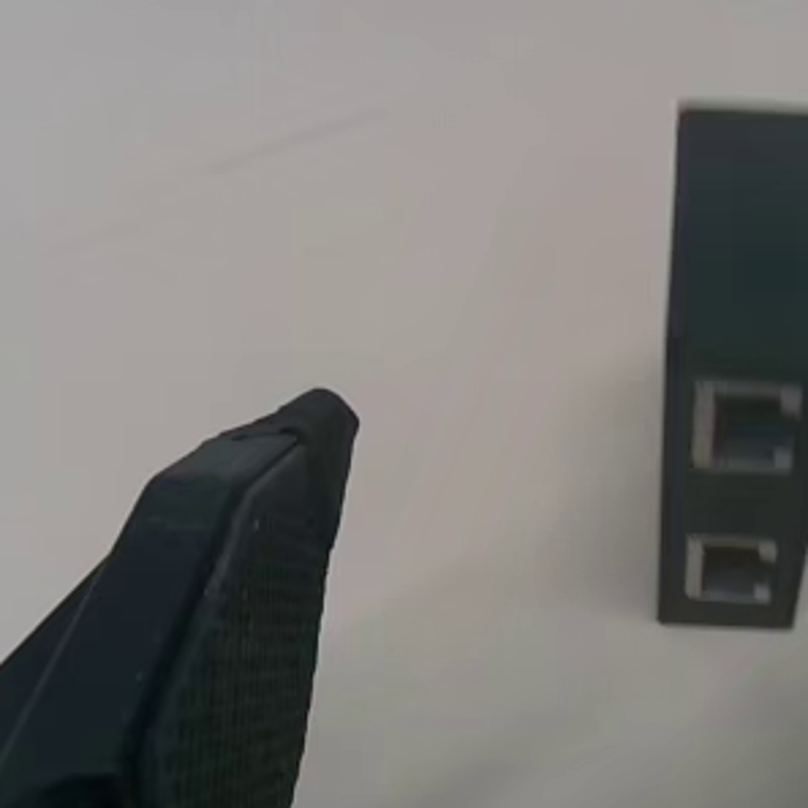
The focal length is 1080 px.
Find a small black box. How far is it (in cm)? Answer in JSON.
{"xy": [754, 295], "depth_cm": 11.5}
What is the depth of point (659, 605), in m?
0.14
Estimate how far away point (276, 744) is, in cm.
7.7
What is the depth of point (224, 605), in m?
0.07
